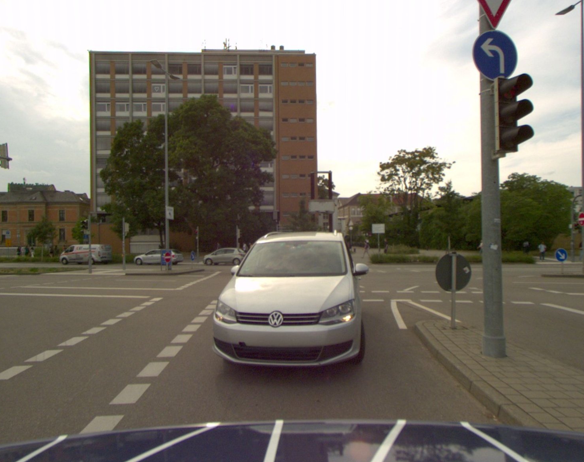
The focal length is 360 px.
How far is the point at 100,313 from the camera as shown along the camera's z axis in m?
8.67

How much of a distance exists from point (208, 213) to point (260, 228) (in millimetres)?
10046

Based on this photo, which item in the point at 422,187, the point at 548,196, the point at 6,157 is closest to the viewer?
the point at 6,157

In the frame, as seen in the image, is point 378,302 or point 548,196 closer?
point 378,302

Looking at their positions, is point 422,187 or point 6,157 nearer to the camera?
point 6,157

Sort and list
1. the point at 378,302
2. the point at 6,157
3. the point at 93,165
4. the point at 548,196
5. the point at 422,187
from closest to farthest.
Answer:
the point at 378,302
the point at 6,157
the point at 548,196
the point at 422,187
the point at 93,165

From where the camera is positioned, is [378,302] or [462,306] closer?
[462,306]

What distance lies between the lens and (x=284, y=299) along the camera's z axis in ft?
14.2

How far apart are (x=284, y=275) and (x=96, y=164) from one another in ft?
238

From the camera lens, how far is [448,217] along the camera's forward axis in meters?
30.3

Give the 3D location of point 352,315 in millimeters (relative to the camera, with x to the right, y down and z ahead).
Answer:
(714, 1010, 4324)

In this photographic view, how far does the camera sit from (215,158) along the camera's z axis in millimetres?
47724

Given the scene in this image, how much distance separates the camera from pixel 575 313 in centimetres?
821

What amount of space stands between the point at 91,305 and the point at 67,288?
4.94 m

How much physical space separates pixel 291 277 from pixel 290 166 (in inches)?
2575

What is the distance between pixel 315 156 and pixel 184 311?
6439 centimetres

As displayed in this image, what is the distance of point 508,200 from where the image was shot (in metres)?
34.8

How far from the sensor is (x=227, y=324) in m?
3.87

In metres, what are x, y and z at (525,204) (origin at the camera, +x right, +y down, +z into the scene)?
(20.74, -2.34, 33.09)

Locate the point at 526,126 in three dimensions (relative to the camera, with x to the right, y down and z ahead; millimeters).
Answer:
(2505, -1113, 3999)

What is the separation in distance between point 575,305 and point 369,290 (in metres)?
5.36

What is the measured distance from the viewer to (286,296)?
4.25 metres

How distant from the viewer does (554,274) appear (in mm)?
19177
